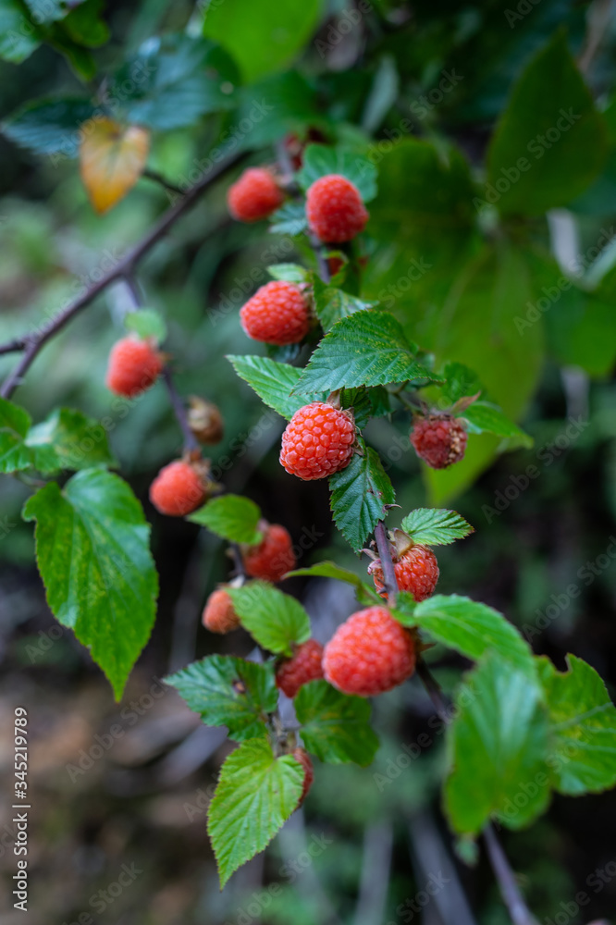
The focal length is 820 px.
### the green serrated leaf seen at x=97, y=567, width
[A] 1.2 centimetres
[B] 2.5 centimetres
[B] 2.5 centimetres

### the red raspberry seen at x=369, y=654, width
1.6 centimetres.

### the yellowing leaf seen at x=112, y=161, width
2.0 centimetres.

